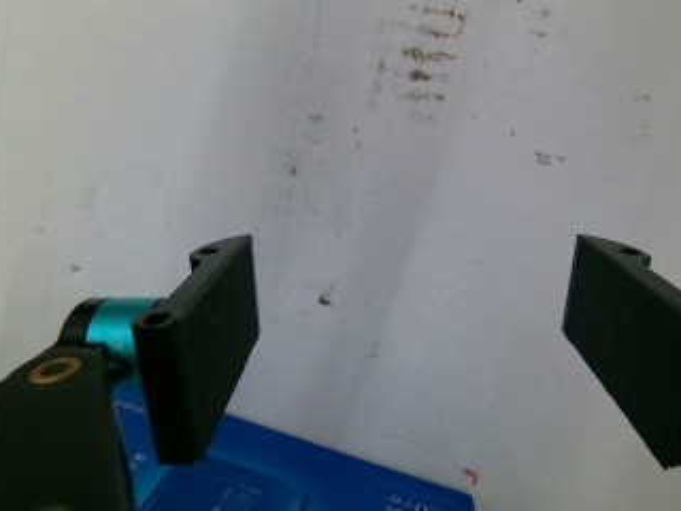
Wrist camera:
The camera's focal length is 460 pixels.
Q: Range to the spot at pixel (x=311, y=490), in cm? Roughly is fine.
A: 24 cm
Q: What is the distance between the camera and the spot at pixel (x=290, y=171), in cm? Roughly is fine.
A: 26 cm
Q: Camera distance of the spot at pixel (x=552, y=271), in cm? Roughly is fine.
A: 25 cm
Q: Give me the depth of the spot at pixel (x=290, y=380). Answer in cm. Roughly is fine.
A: 28 cm
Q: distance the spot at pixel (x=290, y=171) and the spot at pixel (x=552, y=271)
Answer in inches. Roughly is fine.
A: 6 in
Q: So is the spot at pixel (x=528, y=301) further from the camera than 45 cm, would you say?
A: No
